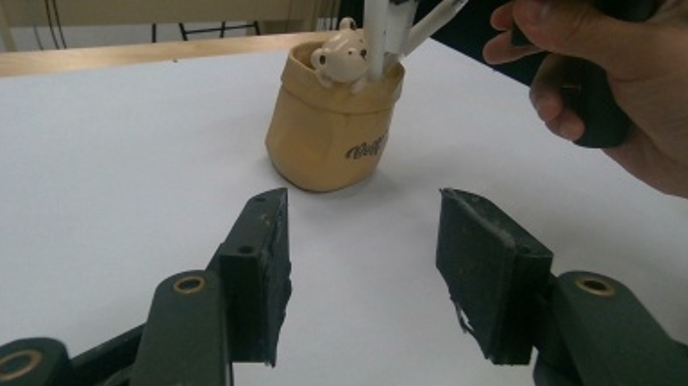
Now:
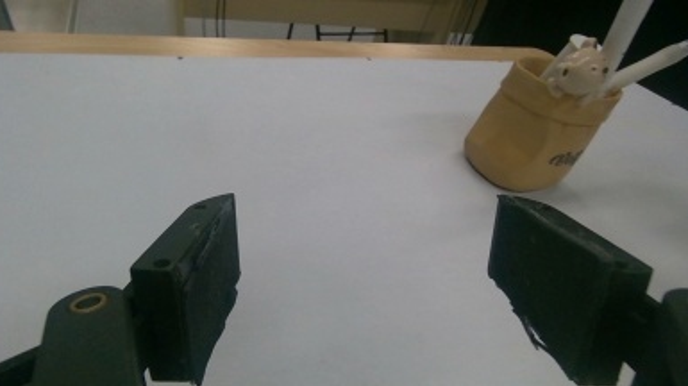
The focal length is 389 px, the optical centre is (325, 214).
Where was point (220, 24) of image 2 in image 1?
[57, 32]
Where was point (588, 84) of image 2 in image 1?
[353, 70]
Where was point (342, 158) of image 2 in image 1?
[111, 190]
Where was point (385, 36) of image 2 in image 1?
[256, 28]
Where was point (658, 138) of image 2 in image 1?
[480, 106]
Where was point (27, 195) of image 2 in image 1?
out of view
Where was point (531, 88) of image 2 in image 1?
[304, 79]
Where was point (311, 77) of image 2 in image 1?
[93, 92]
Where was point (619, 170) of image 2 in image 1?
[440, 146]
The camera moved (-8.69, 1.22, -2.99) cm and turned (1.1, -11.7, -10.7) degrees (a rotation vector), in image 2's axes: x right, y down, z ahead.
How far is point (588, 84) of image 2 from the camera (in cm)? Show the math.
In image 1: (353, 70)
Lens distortion: small
With the camera's turn undone = (353, 70) rotated by (-1.1, 11.7, 10.7) degrees = (461, 88)
Parallax in x = 461 − 588 = -127 px
Pixels from centre = 461 − 325 = 136 px
Depth = (focal length × move right − pixels from centre × move ahead) ÷ parallax = (389 × (-8.69) − 136 × (-2.99)) ÷ (-127) = (-3380.41 − (-406.64)) ÷ (-127) = -2973.77 ÷ (-127) = 23.4 cm
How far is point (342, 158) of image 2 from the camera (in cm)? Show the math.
In image 1: (111, 190)
Lens distortion: small
With the camera's turn undone = (111, 190) rotated by (-1.1, 11.7, 10.7) degrees = (212, 170)
Parallax in x = 212 − 342 = -130 px
Pixels from centre = 212 − 325 = -113 px
Depth = (focal length × move right − pixels from centre × move ahead) ÷ parallax = (389 × (-8.69) − (-113) × (-2.99)) ÷ (-130) = (-3380.41 − 337.87) ÷ (-130) = -3718.28 ÷ (-130) = 28.6 cm
